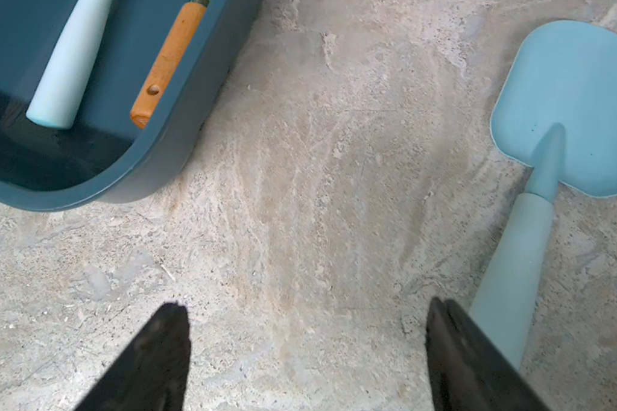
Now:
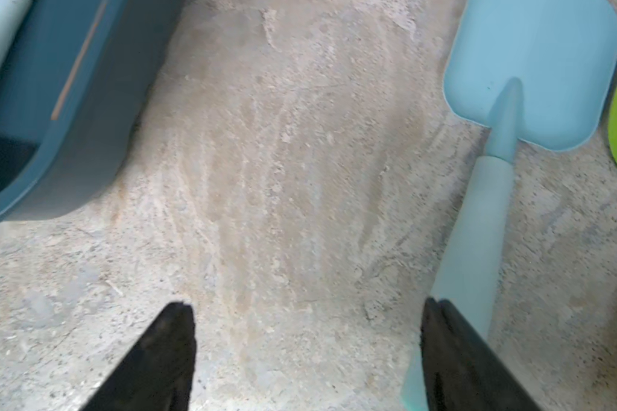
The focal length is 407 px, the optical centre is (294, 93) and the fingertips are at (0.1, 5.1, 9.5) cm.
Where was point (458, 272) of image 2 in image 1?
[493, 299]
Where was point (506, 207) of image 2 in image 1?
[544, 244]
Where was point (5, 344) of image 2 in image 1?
[64, 311]
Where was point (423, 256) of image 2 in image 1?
[460, 280]
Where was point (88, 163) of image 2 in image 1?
[165, 154]
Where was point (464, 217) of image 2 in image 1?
[503, 248]
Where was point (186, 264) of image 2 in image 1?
[236, 259]
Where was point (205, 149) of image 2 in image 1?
[261, 155]
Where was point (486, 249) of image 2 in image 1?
[522, 281]
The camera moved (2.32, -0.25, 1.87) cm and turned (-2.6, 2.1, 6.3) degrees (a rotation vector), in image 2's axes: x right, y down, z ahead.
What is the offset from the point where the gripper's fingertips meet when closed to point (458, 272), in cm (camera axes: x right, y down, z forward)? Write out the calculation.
In image 1: (493, 299)
Lens distortion: small
Corrected for the turn = (493, 299) rotated by (2.6, -2.1, -6.3) degrees = (491, 252)
Shift in x = 491 - 458 = 33 px
Pixels from centre = 491 - 294 = 197 px
Depth = (focal length · move right - pixels from centre · move ahead) / shift = (407 · 2.32 - 197 · 1.87) / 33 = (944.24 - 368.39) / 33 = 575.85 / 33 = 17.4 cm
Right of the camera ≈ 7.0 cm
Down from the camera ≈ 7.2 cm
From the fingertips = (right, down, depth) - fingertips = (7.0, 7.2, 17.4) - (0.1, 5.1, 9.5) = (6.9, 2.1, 7.9) cm
Is that point where the fingertips would close? no
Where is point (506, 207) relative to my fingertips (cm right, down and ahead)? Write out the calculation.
In image 1: (544, 244)
Lens distortion: small
Corrected for the turn = (544, 244) rotated by (2.6, -2.1, -6.3) degrees = (534, 194)
Shift in x = 534 - 506 = 28 px
Pixels from centre = 534 - 294 = 240 px
Depth = (focal length · move right - pixels from centre · move ahead) / shift = (407 · 2.32 - 240 · 1.87) / 28 = (944.24 - 448.8) / 28 = 495.44 / 28 = 17.7 cm
Right of the camera ≈ 9.2 cm
Down from the camera ≈ 4.6 cm
From the fingertips = (right, down, depth) - fingertips = (9.2, 4.6, 17.7) - (0.1, 5.1, 9.5) = (9.1, -0.5, 8.2) cm
Is that point where the fingertips would close? no
